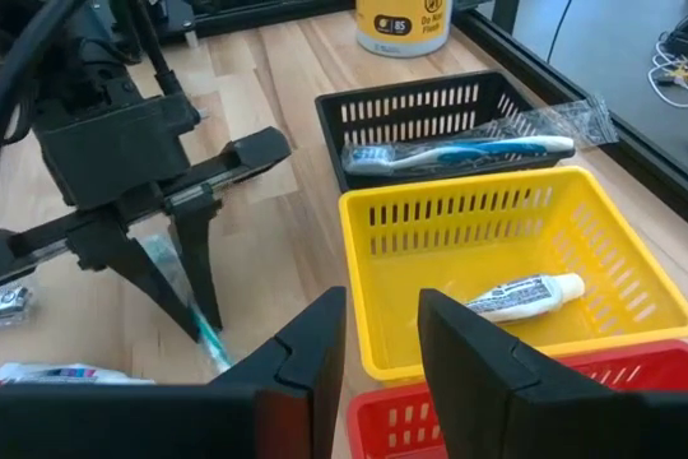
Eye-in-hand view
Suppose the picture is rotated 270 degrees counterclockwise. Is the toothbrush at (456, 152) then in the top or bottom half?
bottom

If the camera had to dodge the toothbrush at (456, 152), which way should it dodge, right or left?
left

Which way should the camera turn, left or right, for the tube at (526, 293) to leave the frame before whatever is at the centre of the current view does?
left

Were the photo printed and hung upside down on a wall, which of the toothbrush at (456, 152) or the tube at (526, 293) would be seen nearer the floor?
the toothbrush

